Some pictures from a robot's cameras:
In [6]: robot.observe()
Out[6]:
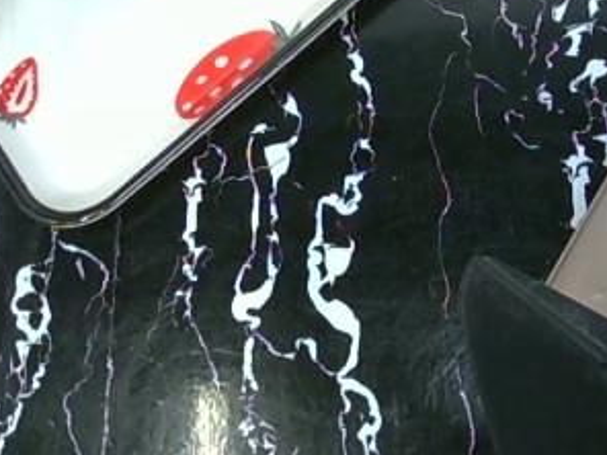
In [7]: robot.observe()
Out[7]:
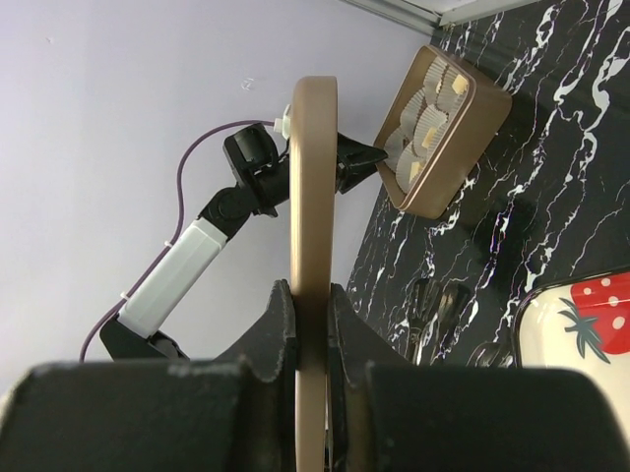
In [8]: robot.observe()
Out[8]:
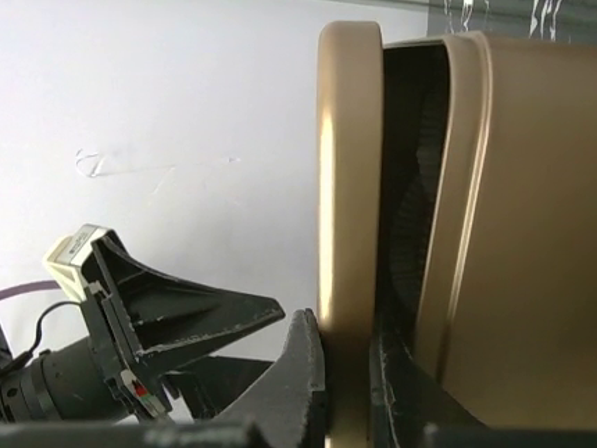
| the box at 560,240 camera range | 11.6 centimetres. |
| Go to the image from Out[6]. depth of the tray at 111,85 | 44.8 centimetres. |
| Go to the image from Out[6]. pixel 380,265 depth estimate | 39.3 centimetres. |
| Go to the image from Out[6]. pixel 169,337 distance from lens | 41.3 centimetres. |
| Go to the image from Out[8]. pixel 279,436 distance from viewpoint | 7.0 centimetres. |
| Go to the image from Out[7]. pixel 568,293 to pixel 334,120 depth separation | 20.5 centimetres. |
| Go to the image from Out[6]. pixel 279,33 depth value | 42.6 centimetres. |
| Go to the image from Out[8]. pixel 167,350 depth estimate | 29.2 centimetres. |
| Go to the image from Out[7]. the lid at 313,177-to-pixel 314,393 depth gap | 2.5 centimetres. |
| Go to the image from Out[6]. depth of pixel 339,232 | 40.1 centimetres. |
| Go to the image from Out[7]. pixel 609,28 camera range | 33.6 centimetres. |
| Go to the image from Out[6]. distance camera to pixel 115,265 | 42.9 centimetres. |
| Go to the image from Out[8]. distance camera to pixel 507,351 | 12.3 centimetres. |
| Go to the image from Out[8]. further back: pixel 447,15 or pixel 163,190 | Pixel 163,190. |
